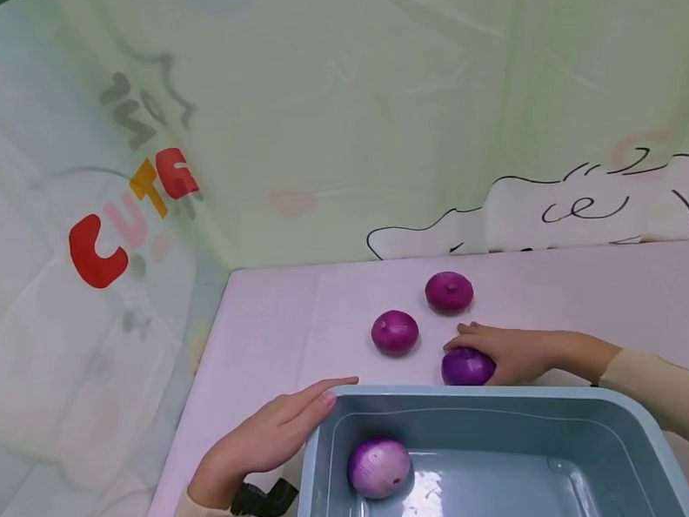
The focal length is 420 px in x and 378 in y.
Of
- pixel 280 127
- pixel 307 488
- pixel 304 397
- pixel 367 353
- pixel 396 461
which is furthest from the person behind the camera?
pixel 367 353

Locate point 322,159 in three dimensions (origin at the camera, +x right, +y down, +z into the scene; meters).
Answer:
(-0.034, -0.168, 0.627)

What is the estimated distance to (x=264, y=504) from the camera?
0.449 meters

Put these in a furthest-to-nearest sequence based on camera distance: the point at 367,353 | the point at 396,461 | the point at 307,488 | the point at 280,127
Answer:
the point at 367,353 > the point at 280,127 > the point at 396,461 > the point at 307,488

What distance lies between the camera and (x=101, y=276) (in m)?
0.516

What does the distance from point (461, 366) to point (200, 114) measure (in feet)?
1.725

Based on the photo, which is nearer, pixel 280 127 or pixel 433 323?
pixel 280 127

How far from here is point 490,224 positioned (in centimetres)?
78.8

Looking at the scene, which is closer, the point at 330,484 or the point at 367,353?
the point at 330,484

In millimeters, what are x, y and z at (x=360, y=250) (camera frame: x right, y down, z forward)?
(30, -19, 826)

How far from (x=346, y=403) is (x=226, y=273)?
47.8 cm

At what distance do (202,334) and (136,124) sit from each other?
1.376 ft

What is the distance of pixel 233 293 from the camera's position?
2.786ft

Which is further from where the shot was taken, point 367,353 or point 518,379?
point 367,353

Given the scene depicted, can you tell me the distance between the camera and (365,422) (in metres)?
0.539

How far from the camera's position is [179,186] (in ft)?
2.239

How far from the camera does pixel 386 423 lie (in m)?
0.551

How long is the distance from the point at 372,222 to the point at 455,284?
0.605 ft

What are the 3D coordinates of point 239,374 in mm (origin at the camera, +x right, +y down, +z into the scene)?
(-181, 220, 710)

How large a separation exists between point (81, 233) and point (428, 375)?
1.726 feet

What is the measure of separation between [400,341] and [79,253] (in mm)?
468

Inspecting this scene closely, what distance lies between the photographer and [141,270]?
23.19 inches

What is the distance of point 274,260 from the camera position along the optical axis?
88.0 cm
